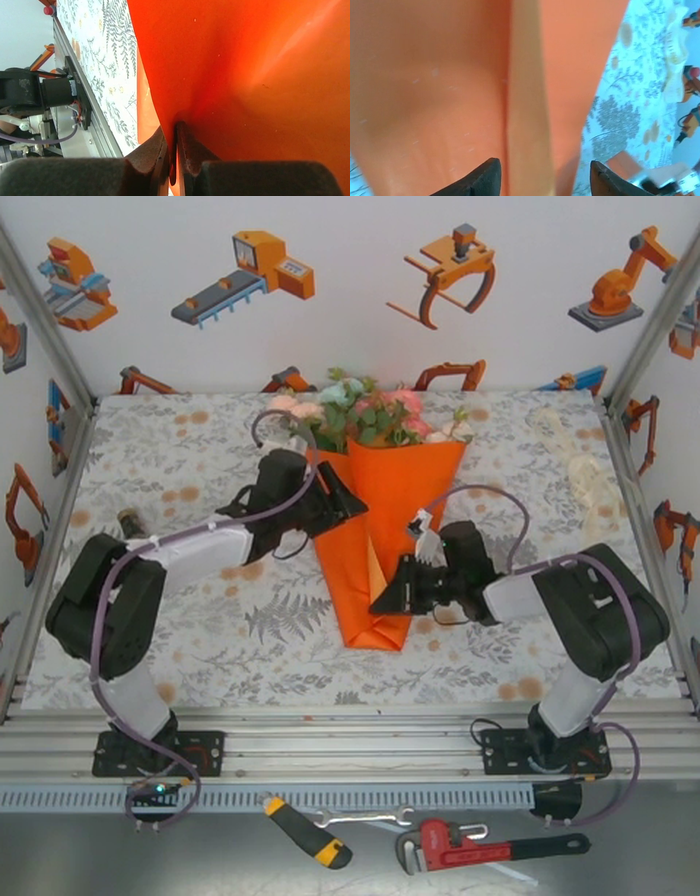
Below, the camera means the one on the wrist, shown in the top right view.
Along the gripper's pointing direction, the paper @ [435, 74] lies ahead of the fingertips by 0.077m.
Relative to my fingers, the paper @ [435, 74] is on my left.
